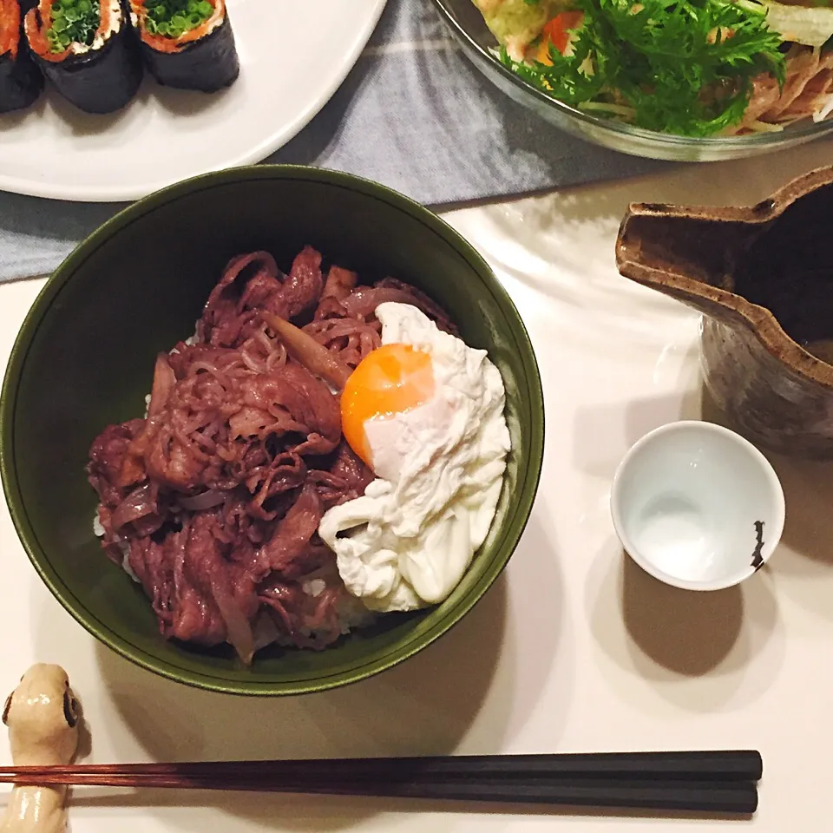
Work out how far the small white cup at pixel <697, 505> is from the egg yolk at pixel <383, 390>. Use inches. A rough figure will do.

4

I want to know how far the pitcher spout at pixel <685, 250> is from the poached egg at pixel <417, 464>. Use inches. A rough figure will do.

4

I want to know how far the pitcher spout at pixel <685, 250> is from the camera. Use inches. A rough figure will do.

15

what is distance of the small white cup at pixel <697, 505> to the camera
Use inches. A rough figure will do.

17

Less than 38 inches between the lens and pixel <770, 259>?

Yes.

